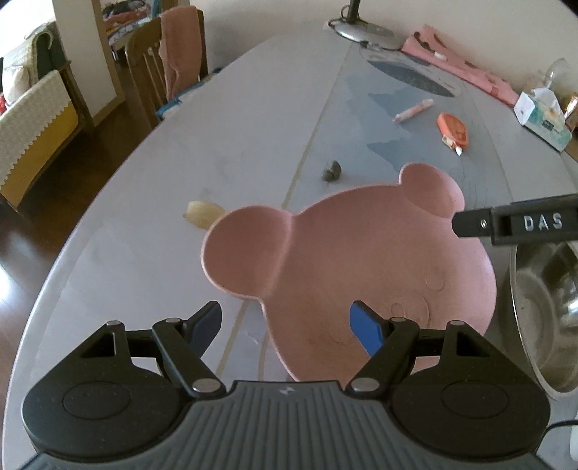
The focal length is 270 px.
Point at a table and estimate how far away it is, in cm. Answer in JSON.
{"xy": [217, 127], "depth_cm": 29.8}
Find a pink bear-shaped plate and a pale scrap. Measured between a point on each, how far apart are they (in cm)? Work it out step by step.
Pink bear-shaped plate: pixel (361, 260), depth ≈ 21.4 cm
Pale scrap: pixel (202, 213), depth ≈ 22.3 cm
Difference in the image plane ≈ 13.8 cm
Depth difference = 22.3 - 21.4 = 0.9 cm
Distance = sqrt(difference in the image plane^2 + depth difference^2) = sqrt(13.8^2 + 0.9^2) = 13.8 cm
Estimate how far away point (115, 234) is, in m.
0.218
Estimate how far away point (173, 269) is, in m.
0.206
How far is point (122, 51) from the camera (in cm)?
203.4
